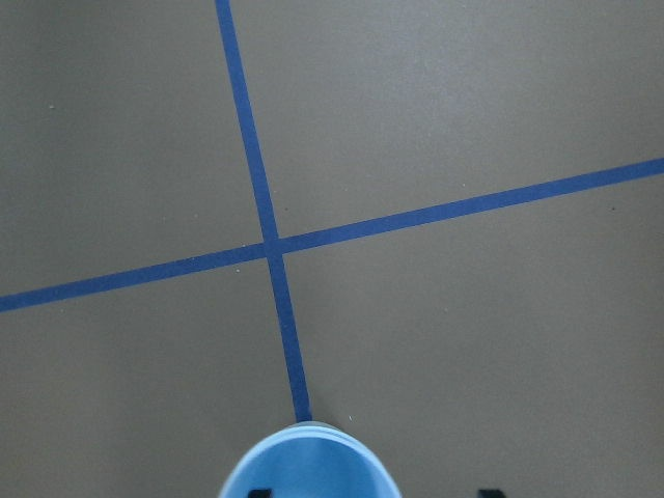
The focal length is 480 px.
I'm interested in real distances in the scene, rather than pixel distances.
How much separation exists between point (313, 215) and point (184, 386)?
0.448 feet

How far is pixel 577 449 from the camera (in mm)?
283

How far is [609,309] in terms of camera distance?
296 millimetres

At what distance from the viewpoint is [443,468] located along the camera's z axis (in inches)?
11.25

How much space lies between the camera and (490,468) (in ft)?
0.933

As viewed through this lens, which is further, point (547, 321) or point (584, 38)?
point (584, 38)

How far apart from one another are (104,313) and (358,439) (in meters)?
0.181

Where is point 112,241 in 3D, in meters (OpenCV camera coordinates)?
(-0.147, -0.004, 0.320)

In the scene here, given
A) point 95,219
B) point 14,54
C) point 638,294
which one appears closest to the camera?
point 638,294

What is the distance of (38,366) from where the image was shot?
0.308m

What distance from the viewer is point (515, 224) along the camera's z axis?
30.7 centimetres

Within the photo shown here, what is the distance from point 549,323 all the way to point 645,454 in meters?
0.092

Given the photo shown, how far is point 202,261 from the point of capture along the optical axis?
314 mm

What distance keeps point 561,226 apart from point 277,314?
190 millimetres

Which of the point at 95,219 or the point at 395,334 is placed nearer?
the point at 395,334

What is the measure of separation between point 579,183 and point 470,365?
13.7 centimetres

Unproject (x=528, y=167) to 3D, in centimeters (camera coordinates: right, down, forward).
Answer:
(12.8, -5.2, 31.3)

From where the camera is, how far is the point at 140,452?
0.296 metres

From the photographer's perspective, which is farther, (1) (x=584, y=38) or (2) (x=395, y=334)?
(1) (x=584, y=38)

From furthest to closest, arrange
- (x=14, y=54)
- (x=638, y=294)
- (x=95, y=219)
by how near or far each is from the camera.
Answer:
(x=14, y=54) → (x=95, y=219) → (x=638, y=294)

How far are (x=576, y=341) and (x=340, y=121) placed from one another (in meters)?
0.206

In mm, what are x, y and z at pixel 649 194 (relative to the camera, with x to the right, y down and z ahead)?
(204, -34, 306)

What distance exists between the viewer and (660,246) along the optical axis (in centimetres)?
30.0
